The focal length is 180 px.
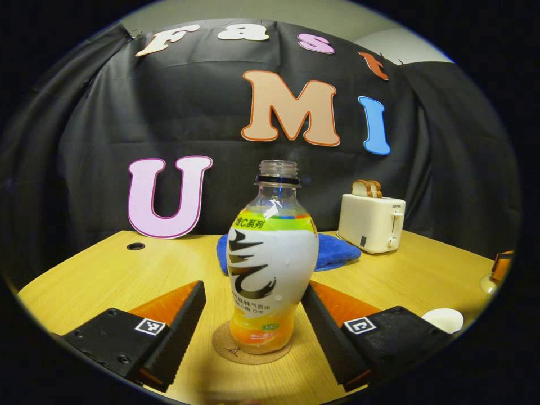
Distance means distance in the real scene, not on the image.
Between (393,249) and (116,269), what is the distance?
0.663m

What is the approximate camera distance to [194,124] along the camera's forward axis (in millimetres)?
473

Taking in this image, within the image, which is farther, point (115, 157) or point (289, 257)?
point (115, 157)

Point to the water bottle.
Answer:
[271, 270]

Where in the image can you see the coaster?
(252, 351)

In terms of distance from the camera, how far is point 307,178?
570mm

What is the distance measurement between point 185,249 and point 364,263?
0.441 meters

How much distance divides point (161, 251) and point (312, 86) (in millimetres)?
755

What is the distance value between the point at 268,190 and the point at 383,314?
4.49 inches

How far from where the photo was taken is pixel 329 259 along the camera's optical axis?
334 millimetres

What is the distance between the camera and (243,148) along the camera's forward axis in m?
0.515

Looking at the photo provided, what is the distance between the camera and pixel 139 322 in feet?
0.177

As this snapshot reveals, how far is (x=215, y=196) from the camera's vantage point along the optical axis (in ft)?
1.738

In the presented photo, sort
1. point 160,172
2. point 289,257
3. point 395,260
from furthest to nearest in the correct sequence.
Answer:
1. point 160,172
2. point 395,260
3. point 289,257

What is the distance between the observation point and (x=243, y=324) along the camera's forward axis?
112mm

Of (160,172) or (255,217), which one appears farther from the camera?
(160,172)

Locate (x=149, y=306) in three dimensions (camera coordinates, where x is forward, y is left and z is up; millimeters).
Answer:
(79, 77, -78)

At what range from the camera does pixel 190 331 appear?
8.1 centimetres

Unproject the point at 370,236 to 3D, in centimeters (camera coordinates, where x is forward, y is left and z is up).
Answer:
(39.5, -25.4, -9.4)
